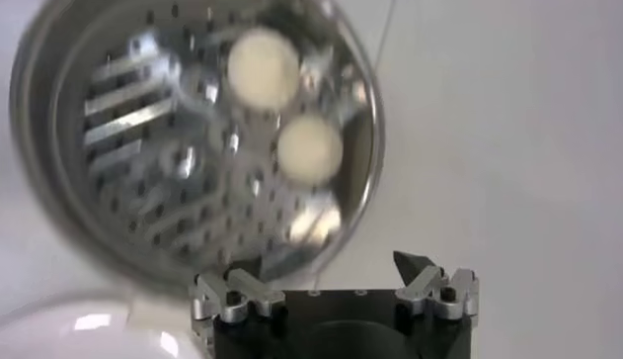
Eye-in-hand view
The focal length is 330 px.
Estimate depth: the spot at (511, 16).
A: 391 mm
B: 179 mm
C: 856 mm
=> A
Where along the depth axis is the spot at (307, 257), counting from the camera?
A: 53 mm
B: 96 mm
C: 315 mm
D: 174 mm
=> C
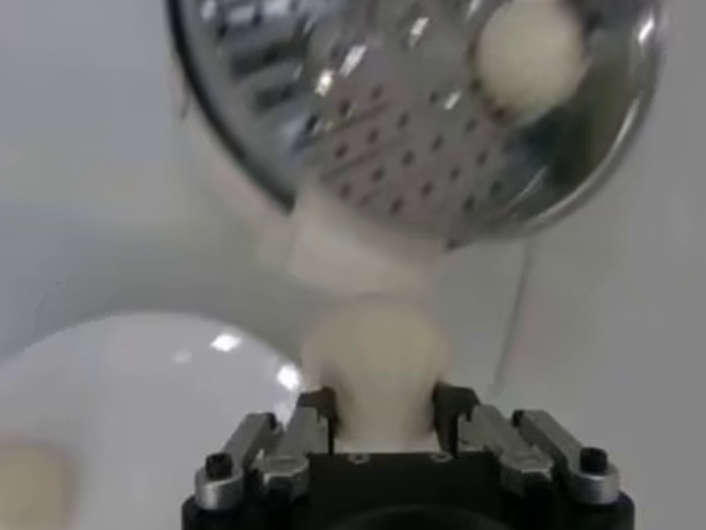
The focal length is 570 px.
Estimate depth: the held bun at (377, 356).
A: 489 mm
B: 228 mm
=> B
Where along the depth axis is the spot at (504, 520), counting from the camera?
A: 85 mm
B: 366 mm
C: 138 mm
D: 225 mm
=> C
